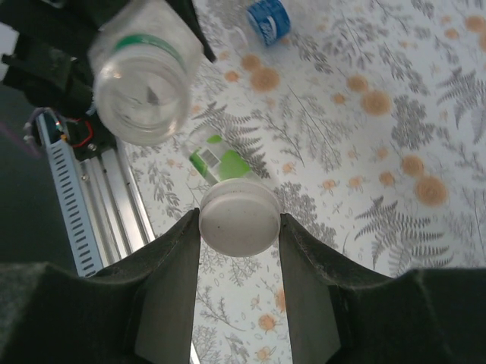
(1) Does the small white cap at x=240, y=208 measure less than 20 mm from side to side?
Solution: No
